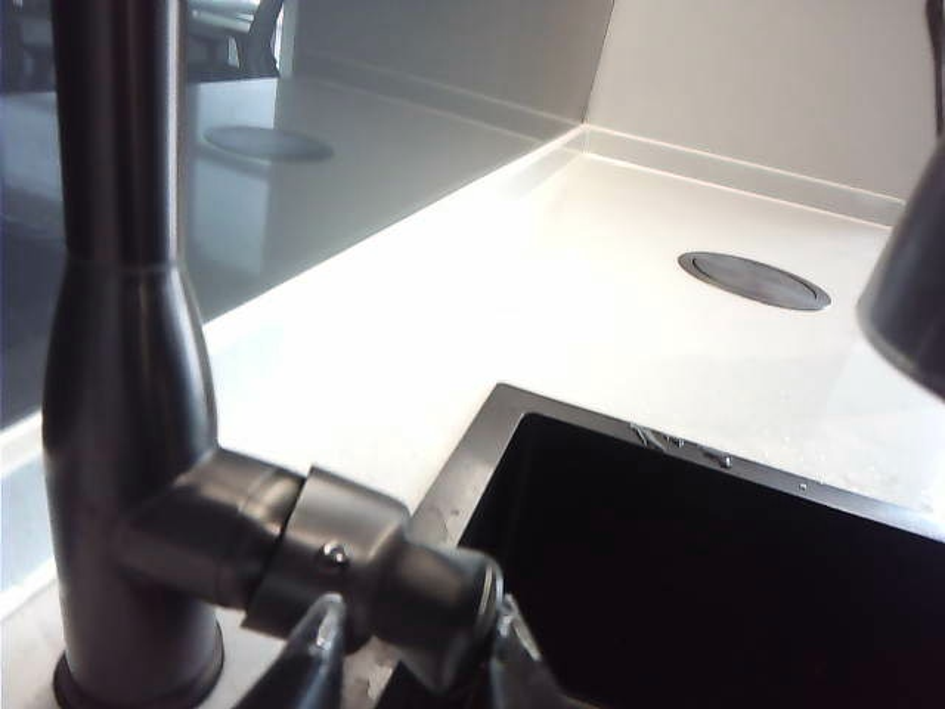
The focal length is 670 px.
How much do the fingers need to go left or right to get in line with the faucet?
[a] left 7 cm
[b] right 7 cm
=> a
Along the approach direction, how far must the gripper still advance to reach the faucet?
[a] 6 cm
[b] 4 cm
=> a
